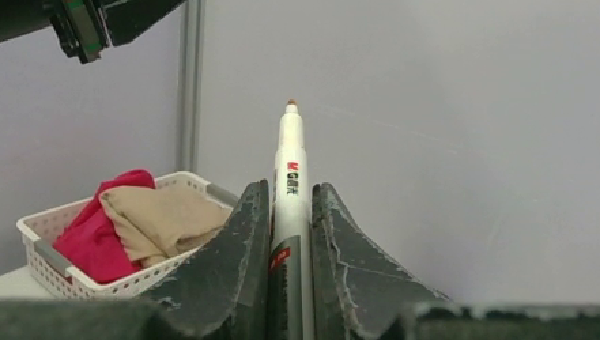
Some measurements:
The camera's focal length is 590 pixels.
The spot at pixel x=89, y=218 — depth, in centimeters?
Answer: 83.9 centimeters
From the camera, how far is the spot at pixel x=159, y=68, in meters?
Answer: 0.996 meters
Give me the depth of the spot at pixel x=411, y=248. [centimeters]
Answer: 88.1 centimeters
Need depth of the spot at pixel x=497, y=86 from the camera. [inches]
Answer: 29.4 inches
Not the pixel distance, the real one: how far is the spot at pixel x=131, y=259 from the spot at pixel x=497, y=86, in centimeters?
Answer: 52.1 centimeters
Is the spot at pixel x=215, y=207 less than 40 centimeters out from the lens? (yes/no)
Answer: no
